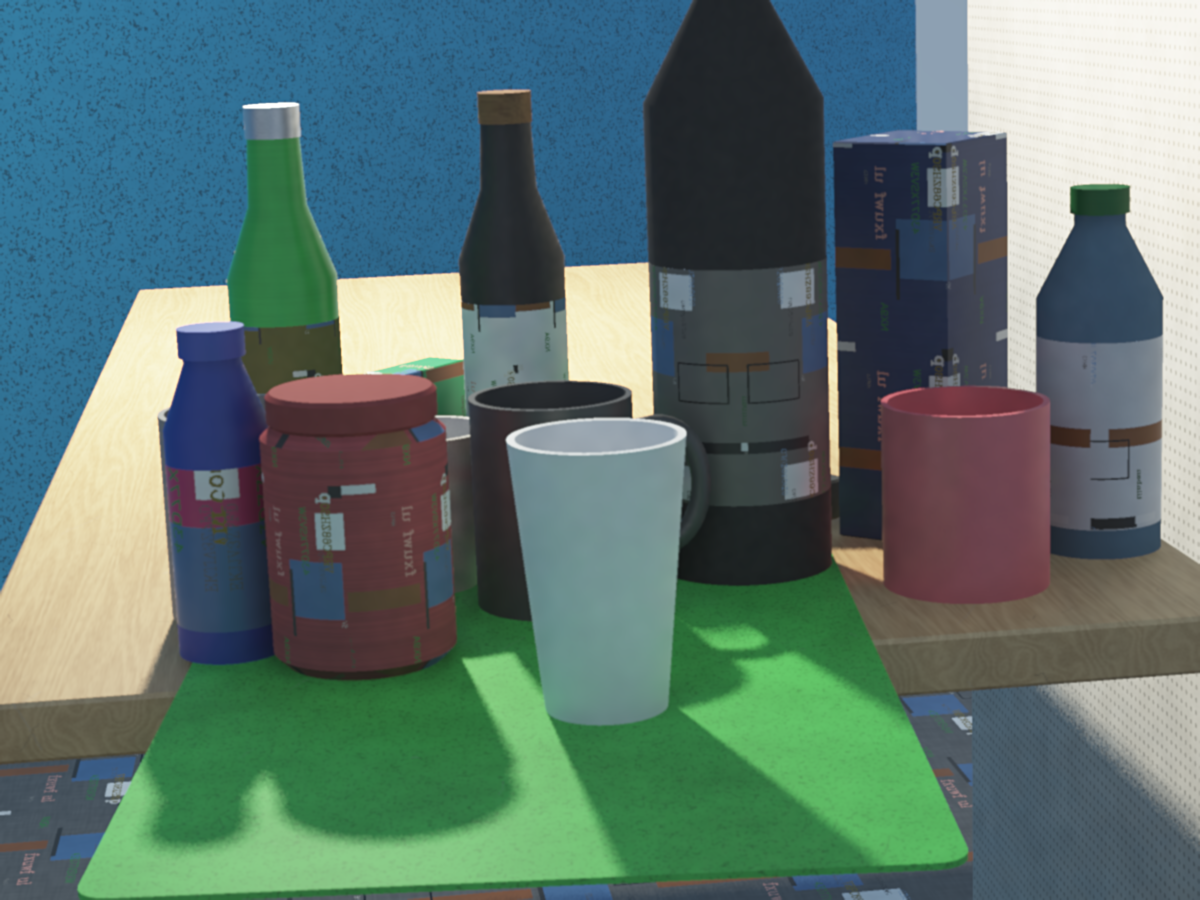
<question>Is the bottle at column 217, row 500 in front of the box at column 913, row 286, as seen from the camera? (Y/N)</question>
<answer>Y.</answer>
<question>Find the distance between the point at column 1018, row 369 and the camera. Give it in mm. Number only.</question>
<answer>2296</answer>
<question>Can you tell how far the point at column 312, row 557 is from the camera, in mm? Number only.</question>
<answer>1018</answer>
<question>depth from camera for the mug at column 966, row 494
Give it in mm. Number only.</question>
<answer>1113</answer>
